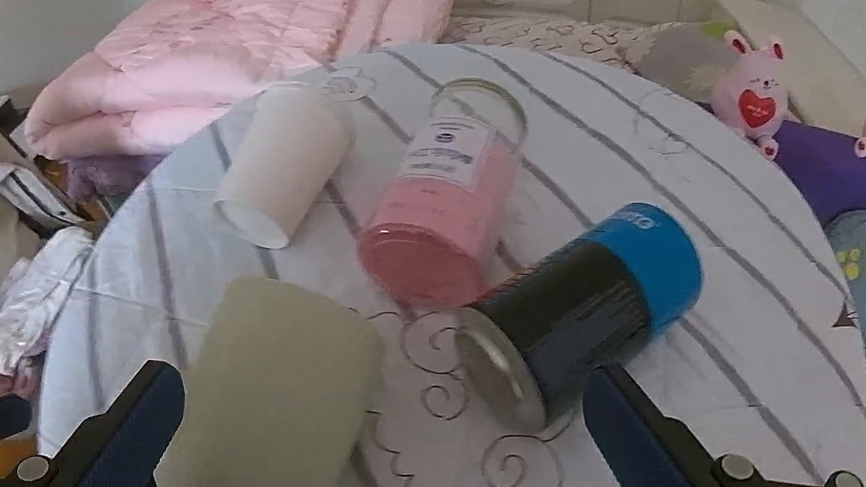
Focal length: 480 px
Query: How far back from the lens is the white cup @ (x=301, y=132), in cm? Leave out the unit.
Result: 28.9
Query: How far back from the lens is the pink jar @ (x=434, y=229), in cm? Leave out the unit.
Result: 21.3
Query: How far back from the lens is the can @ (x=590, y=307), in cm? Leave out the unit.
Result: 17.5
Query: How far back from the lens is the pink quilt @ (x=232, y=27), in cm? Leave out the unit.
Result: 98.5
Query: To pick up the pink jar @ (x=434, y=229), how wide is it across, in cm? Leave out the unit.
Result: 5.8
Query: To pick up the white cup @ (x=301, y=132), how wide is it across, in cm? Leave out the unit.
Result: 5.9
